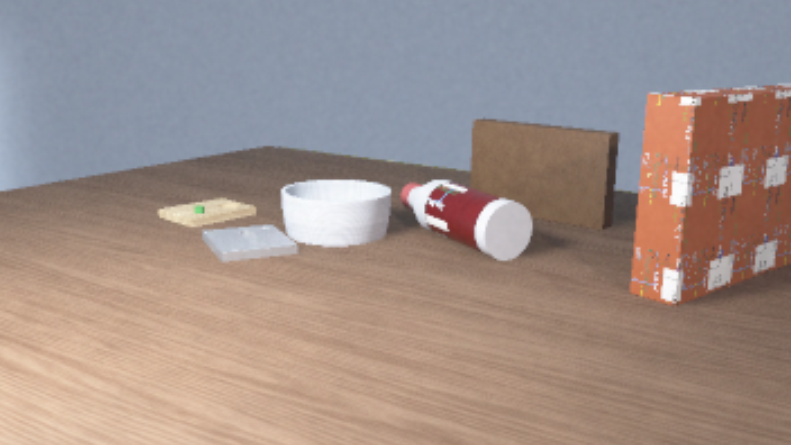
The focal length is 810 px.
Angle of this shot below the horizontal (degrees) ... 14
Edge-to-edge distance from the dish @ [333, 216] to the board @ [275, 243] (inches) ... 0.4
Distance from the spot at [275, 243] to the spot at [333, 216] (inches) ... 2.5
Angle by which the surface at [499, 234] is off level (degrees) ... 90
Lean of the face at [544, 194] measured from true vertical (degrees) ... 0
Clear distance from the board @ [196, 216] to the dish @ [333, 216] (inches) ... 2.8
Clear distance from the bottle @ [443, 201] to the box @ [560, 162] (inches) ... 3.5
